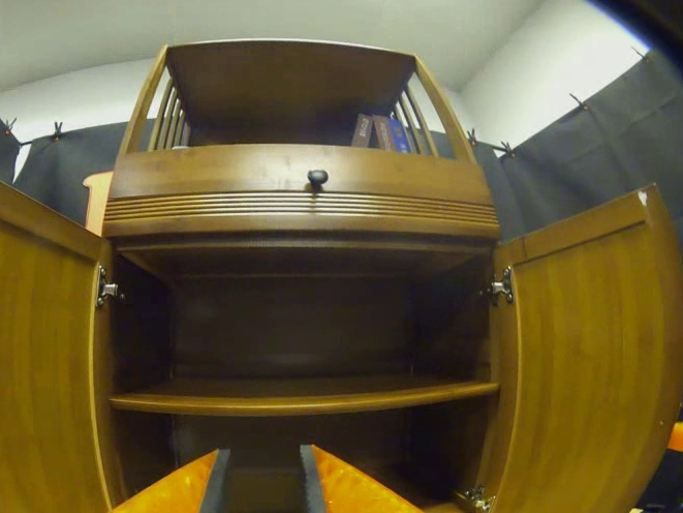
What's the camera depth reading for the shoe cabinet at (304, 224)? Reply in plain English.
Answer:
Around 41.5 cm.
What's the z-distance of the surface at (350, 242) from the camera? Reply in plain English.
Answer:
I'd estimate 43.4 cm.
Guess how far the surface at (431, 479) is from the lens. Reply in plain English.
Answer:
Looks like 54.0 cm.
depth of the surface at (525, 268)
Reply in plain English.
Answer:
The surface at (525, 268) sits about 39.9 cm away.
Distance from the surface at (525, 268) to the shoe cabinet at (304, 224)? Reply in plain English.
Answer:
I'd say 30.2 cm.
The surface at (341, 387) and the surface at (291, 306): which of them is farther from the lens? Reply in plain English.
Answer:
The surface at (291, 306).
